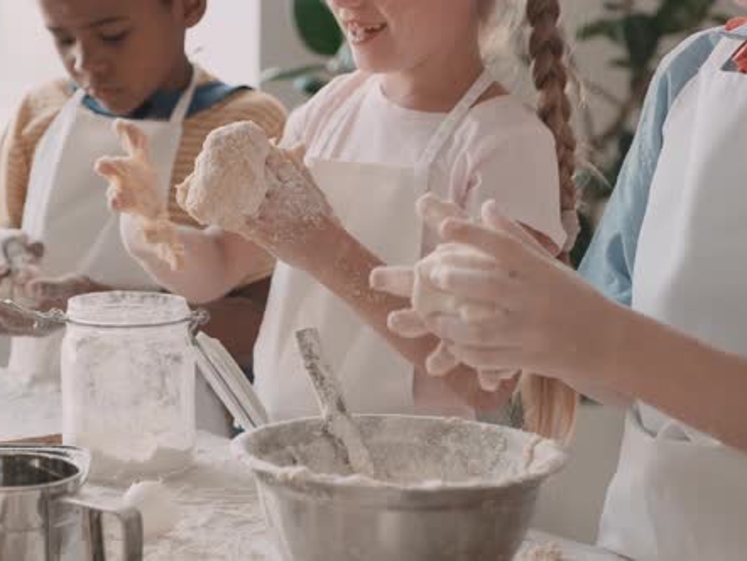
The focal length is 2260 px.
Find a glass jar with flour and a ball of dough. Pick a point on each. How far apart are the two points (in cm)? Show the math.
Glass jar with flour: at (130, 382), depth ≈ 184.0 cm
Ball of dough: at (229, 176), depth ≈ 175.7 cm
Offset across the image ≈ 18.4 cm
Depth offset = 184.0 - 175.7 = 8.3 cm
Straight-line distance = √(offset across the image² + depth offset²) = √(18.4² + 8.3²) = 20.2 cm
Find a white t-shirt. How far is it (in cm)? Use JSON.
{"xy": [457, 171], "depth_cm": 199.7}
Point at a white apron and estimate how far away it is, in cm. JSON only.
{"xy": [90, 220], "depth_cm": 241.5}
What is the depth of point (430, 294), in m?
1.524
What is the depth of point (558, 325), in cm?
152.3
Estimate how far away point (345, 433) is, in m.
1.605
